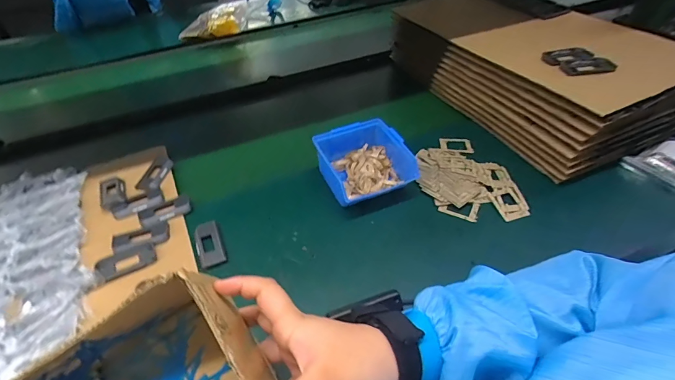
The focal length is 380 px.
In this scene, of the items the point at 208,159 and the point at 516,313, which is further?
the point at 208,159

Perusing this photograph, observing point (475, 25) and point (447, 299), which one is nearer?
point (447, 299)

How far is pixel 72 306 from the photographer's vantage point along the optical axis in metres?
0.444

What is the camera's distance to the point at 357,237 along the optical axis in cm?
53.9

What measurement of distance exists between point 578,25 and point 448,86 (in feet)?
0.825

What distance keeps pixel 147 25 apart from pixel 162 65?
0.287 m

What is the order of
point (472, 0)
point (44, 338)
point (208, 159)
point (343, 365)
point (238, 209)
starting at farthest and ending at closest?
point (472, 0), point (208, 159), point (238, 209), point (44, 338), point (343, 365)

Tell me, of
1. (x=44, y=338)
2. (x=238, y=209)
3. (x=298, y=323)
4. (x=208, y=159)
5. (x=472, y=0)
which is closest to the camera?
(x=298, y=323)

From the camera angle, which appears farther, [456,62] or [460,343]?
[456,62]

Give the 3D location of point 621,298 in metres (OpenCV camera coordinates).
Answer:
(0.233, 0.089, 0.310)

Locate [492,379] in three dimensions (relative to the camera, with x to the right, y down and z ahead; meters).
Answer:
(0.124, 0.153, 0.303)

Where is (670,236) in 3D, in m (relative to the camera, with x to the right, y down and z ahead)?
(0.477, 0.066, 0.539)

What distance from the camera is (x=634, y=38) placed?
623 millimetres

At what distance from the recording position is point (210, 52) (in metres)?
1.089

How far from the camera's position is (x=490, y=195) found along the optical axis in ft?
1.853

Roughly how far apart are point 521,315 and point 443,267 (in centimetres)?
20.7

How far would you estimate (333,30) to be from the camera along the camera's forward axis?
1104 millimetres

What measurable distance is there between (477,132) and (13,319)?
72.2 cm

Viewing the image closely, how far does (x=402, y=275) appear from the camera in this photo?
0.507 metres

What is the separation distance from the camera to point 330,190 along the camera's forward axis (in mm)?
587

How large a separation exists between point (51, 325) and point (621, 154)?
2.667 feet

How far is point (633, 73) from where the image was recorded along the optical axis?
0.557 metres

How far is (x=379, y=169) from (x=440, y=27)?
609mm
